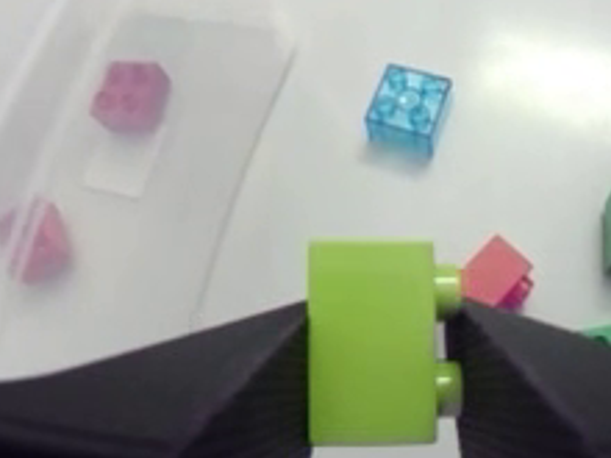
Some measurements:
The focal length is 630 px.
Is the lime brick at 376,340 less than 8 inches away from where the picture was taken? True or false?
true
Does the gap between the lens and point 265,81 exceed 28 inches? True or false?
false
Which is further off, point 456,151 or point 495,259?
point 456,151
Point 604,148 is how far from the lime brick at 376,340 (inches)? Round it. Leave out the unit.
9
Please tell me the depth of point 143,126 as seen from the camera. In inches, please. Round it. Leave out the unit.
7
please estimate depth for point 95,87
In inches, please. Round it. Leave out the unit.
6
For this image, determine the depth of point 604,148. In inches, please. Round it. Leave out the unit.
10
